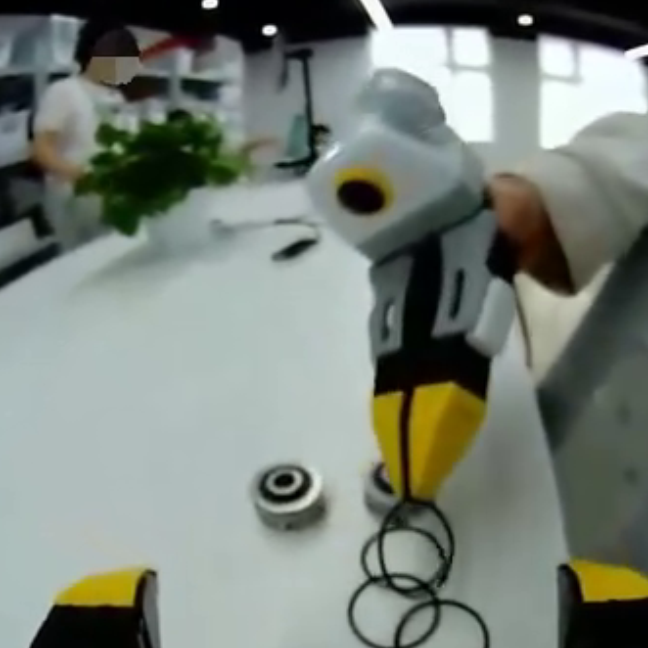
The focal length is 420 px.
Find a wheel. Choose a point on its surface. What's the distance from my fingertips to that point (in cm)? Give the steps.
Where the fingertips would meet: at (364, 573), depth ~ 11.6 cm
Wheel: at (290, 492), depth ~ 22.2 cm
Forward = object depth - fingertip depth = 22.2 - 11.6 = 10.6 cm
Right of the fingertips ~ -3.8 cm
Down from the fingertips ~ 0.4 cm
Distance = sqrt(forward**2 + right**2 + down**2) = sqrt(10.6**2 + (-3.8)**2 + 0.4**2) = 11.3 cm
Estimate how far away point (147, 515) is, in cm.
23.1
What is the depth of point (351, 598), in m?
0.18
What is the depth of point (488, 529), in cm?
21.6
